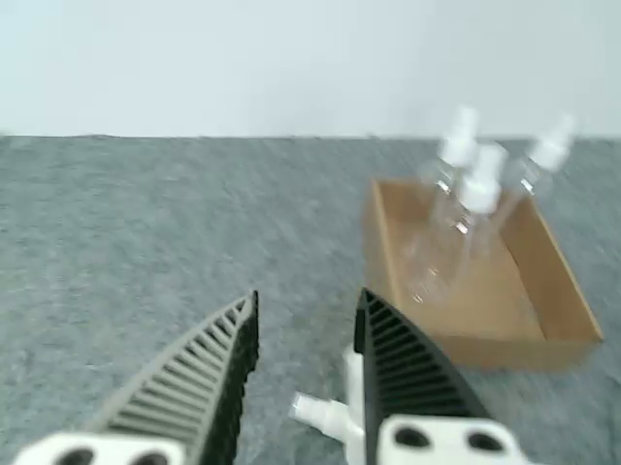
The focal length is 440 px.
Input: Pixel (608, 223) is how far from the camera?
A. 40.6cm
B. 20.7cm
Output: A
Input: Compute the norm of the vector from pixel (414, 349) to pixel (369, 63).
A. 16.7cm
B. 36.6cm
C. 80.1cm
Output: B
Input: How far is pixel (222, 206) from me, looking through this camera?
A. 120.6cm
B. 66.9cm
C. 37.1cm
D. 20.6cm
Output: C
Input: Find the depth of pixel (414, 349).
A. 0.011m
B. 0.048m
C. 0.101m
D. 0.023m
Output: C
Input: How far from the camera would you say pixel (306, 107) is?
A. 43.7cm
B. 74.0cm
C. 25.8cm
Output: A
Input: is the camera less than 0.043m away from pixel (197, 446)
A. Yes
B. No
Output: B
